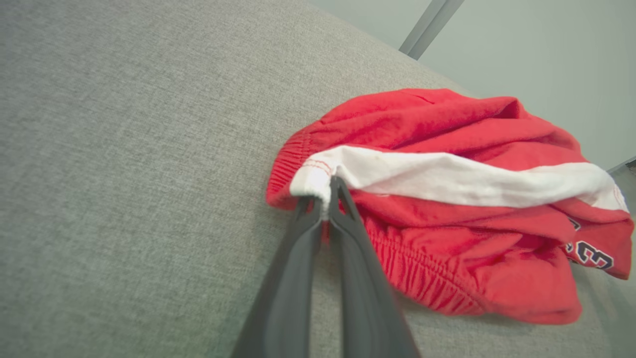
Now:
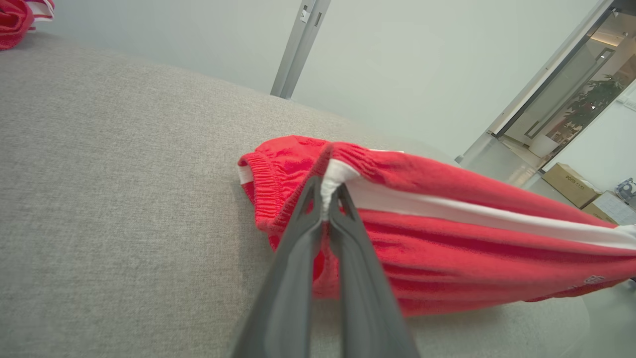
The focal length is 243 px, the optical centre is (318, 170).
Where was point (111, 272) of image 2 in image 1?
hidden
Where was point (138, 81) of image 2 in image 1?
[306, 19]
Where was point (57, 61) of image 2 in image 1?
out of view
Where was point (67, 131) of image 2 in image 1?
[257, 54]
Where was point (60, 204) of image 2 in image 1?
[259, 127]
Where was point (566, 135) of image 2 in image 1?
out of view
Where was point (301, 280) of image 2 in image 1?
on the gripper
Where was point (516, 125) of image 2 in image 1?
out of view
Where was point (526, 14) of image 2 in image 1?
out of view
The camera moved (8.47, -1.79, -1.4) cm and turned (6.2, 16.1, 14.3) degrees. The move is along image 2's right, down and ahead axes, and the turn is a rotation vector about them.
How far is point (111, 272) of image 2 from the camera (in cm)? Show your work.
Same point in image 1: hidden, so can't triangulate
Depth by eye ≈ 13.4 cm
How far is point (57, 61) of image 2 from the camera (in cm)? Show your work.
Same point in image 1: out of view, so can't triangulate
Depth by eye ≈ 24.3 cm
